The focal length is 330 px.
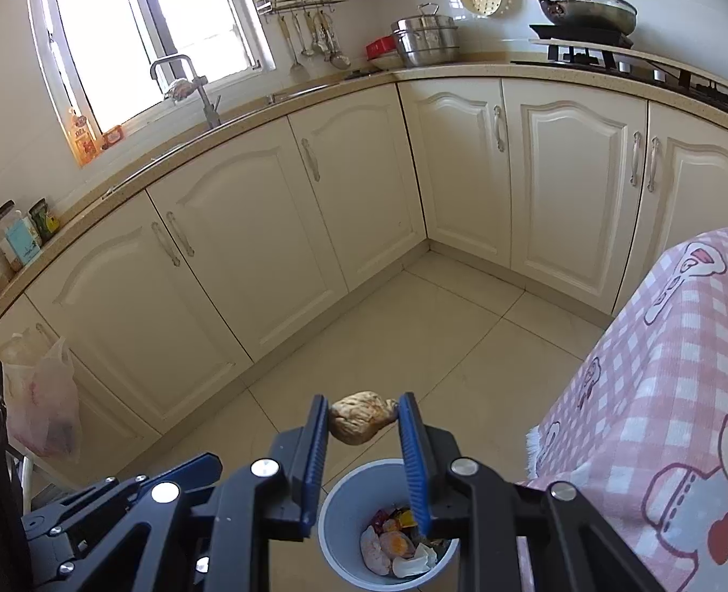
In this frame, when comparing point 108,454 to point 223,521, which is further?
point 108,454

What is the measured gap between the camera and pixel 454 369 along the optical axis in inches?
38.48

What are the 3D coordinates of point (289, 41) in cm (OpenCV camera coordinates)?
(-34.5, -121.2, 119.8)

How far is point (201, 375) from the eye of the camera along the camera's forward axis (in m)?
0.965

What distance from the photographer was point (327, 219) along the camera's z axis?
106.3cm

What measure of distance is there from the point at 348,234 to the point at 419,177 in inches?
15.07

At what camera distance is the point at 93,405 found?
2.391ft

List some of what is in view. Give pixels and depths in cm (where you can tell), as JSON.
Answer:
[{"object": "crumpled brown paper ball", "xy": [362, 417], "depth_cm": 11.7}, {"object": "plastic bag", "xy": [46, 402]}, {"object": "light blue trash bin", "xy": [341, 548], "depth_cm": 49.4}, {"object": "pink checked cloth", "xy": [691, 392]}]

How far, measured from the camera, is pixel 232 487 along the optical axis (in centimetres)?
6.6

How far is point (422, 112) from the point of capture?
39.83 inches

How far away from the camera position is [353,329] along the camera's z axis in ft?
3.972

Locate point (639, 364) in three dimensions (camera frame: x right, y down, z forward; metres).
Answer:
(0.196, 0.044, 0.171)

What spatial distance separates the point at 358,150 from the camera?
1.019 meters

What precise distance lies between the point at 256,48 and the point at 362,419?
5.640ft

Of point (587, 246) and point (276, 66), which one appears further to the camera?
point (276, 66)

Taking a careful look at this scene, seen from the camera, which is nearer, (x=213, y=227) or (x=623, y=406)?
(x=623, y=406)

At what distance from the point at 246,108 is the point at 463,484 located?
5.027ft

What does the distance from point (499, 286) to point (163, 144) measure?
4.825 feet
